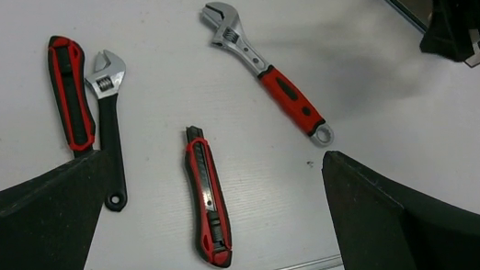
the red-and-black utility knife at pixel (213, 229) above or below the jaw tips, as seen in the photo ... below
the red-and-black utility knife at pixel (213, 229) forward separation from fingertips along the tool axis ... 0.070 m
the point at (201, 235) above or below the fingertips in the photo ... below
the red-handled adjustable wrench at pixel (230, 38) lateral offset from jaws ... right 0.007 m
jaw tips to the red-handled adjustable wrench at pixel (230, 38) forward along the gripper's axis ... 0.307 m
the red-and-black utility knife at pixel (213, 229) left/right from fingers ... left 0.011 m
